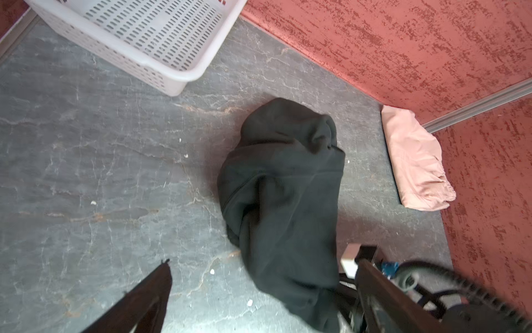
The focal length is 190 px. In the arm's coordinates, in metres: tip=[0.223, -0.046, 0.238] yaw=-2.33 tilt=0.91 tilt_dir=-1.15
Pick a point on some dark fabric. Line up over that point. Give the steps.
Dark fabric: at (279, 177)
Spot straight below the gripper: (195, 251)
Gap right in the picture ≈ 0.085 m
Gap up in the picture ≈ 0.089 m
Picture right, in the arm's axes = (cos(yaw), sin(yaw)) = (cos(-2.33), sin(-2.33)) = (-0.688, -0.725)
Picture up, in the arm's axes = (-sin(yaw), cos(yaw)) = (0.725, -0.688)
Move = gap right * picture right + gap up * picture up = 0.085 * (-0.688, -0.725) + 0.089 * (0.725, -0.688) = (0.006, -0.123) m
Target = tip + move = (0.223, -0.046) + (0.006, -0.123) = (0.229, -0.169) m
Distance to move = sqrt(0.006^2 + (-0.123)^2) = 0.123 m
Already lined up (within 0.02 m)? 0.123 >= 0.02, so no
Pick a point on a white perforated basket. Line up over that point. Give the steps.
White perforated basket: at (159, 38)
Spot straight below the gripper: (195, 251)
Gap right in the picture ≈ -0.108 m
Gap up in the picture ≈ 0.361 m
Picture right, in the arm's axes = (cos(yaw), sin(yaw)) = (cos(-2.33), sin(-2.33)) = (-0.688, -0.725)
Picture up, in the arm's axes = (-sin(yaw), cos(yaw)) = (0.725, -0.688)
Move = gap right * picture right + gap up * picture up = -0.108 * (-0.688, -0.725) + 0.361 * (0.725, -0.688) = (0.336, -0.170) m
Target = tip + move = (0.223, -0.046) + (0.336, -0.170) = (0.559, -0.216) m
Distance to move = sqrt(0.336^2 + (-0.170)^2) = 0.377 m
Already lined up (within 0.02 m)? 0.377 >= 0.02, so no
